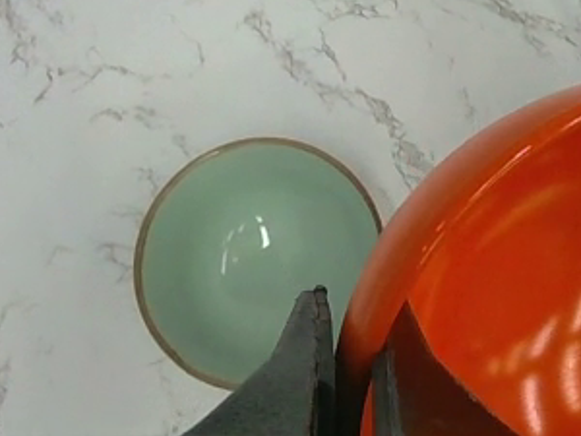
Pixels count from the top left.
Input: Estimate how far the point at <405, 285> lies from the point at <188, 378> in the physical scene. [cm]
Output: 32.6 cm
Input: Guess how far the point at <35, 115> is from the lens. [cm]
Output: 47.3 cm
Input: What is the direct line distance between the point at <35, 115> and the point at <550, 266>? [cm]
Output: 37.6 cm
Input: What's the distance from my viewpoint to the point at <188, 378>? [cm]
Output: 41.7 cm
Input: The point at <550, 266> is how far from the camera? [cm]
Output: 17.2 cm
